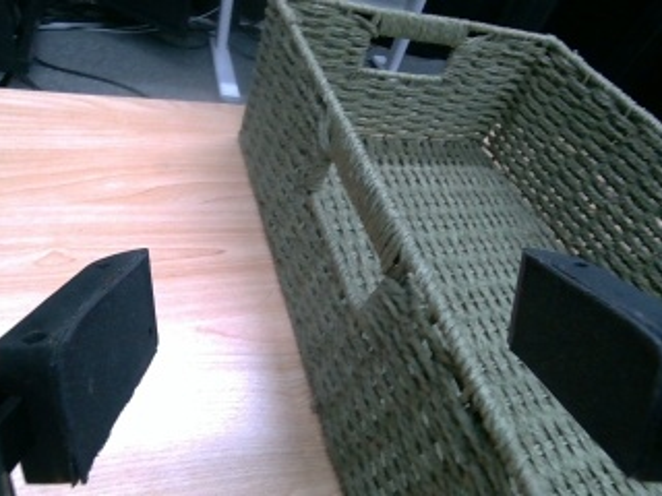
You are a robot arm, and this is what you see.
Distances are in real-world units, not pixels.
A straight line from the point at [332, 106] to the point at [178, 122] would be 0.198m long.
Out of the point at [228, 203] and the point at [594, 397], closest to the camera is the point at [594, 397].
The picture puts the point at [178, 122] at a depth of 0.372m.
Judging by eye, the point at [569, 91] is 0.391m from the camera.
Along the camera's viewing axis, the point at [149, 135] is 0.352m out.
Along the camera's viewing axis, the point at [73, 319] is 0.065m out.
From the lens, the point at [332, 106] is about 0.227m away.
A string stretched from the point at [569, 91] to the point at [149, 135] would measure 0.349m.
